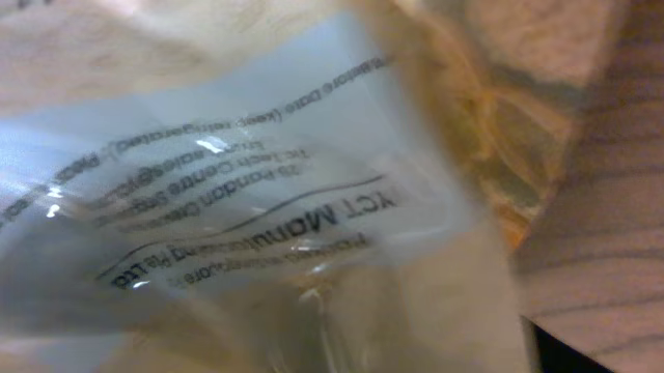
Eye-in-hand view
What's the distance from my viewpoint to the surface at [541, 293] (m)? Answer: 0.098 meters
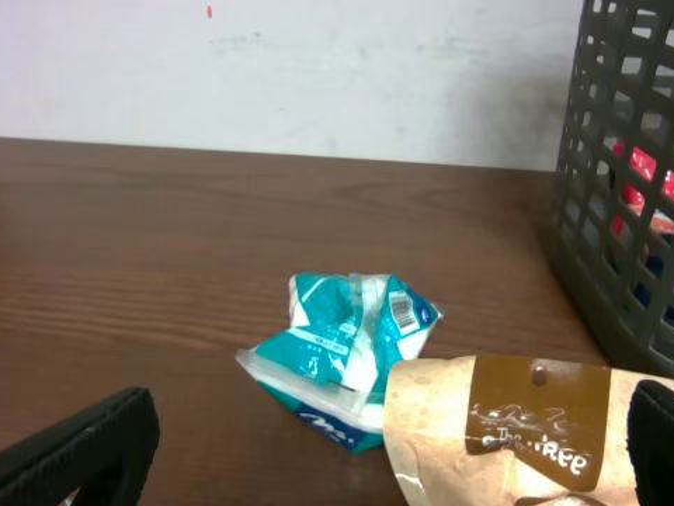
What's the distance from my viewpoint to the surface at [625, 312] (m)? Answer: 0.280 meters
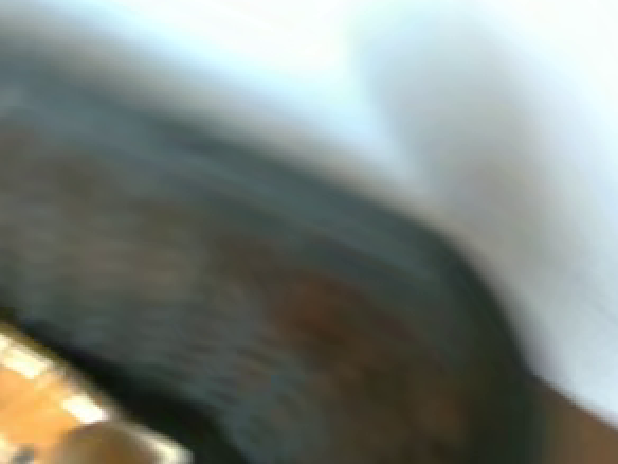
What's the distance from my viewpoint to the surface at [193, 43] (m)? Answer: 0.418 meters
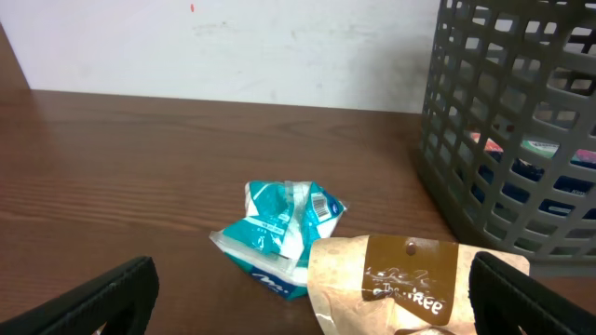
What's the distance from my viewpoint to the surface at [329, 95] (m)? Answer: 0.599 meters
